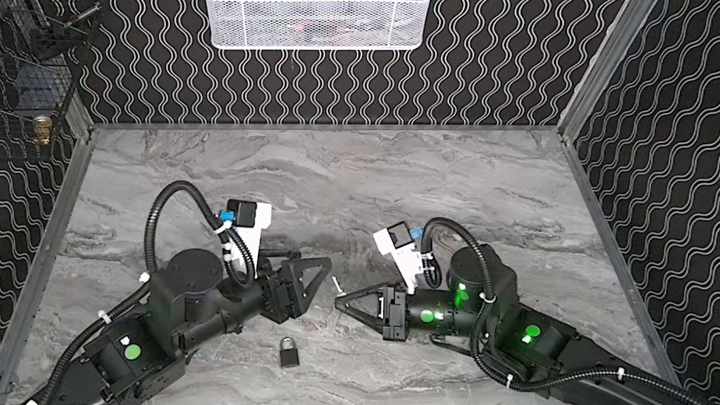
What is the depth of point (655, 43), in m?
0.954
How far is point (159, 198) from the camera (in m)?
0.490
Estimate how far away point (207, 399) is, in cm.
83.8
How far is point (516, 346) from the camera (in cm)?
56.9
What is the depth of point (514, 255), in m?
1.009
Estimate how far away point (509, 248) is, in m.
1.020
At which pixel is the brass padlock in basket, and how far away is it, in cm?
(41, 122), 82.6 cm
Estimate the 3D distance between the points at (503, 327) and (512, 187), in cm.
60.5
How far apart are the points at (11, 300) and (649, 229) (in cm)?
123.1
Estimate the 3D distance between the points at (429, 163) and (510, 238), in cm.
23.9
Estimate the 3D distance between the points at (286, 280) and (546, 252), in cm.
65.4
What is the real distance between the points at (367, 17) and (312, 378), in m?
0.660
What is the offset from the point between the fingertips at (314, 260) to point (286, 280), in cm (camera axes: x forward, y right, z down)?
-7.6, -3.4, 1.2
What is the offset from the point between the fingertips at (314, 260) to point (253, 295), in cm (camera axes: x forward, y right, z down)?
-8.2, -7.3, 2.8
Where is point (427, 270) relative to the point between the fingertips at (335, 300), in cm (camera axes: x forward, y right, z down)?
-3.4, 11.7, -4.7
